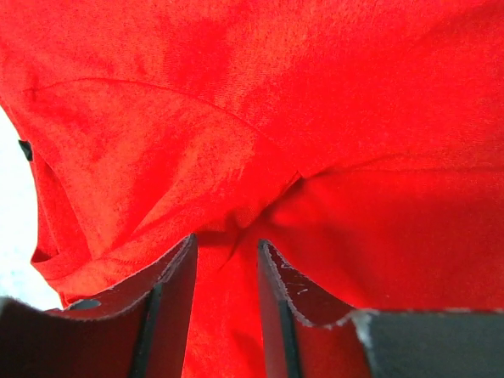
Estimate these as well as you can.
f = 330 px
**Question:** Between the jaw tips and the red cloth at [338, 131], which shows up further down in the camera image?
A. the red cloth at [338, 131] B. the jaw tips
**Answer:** B. the jaw tips

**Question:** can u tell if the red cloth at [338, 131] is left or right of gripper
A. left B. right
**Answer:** B. right

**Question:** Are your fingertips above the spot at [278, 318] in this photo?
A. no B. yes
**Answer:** B. yes

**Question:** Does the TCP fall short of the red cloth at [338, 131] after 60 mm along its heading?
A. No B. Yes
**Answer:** A. No

